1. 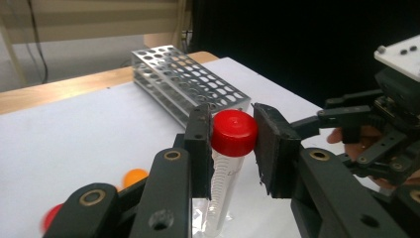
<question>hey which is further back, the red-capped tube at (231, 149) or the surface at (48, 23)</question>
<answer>The surface at (48, 23)</answer>
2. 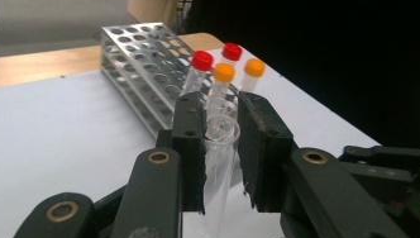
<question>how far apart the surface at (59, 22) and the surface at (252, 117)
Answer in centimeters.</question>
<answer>Approximately 221.8 cm</answer>
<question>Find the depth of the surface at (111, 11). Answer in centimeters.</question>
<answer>Approximately 225.6 cm</answer>
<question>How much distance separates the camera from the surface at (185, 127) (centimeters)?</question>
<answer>Approximately 8.8 cm</answer>
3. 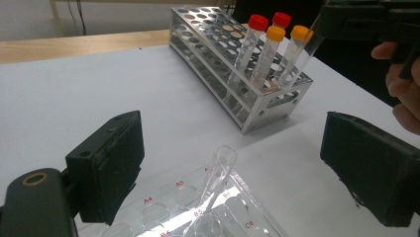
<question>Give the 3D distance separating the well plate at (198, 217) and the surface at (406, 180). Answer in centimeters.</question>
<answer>Approximately 11.0 cm</answer>
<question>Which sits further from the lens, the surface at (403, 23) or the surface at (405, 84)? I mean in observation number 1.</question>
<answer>The surface at (403, 23)</answer>
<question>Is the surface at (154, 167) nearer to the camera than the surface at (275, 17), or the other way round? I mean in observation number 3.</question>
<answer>The surface at (154, 167)</answer>
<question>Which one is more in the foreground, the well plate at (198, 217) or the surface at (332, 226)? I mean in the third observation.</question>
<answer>The well plate at (198, 217)</answer>
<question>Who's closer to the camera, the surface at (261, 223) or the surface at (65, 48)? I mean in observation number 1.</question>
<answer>The surface at (261, 223)</answer>
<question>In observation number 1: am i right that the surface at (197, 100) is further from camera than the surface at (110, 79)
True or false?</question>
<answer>False</answer>
